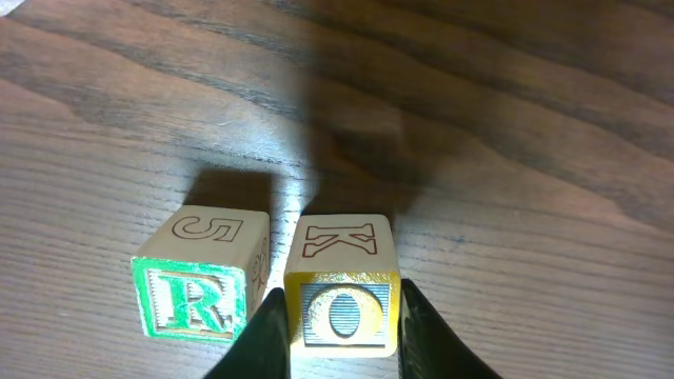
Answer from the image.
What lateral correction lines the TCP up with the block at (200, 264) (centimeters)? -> 3.4 to the left
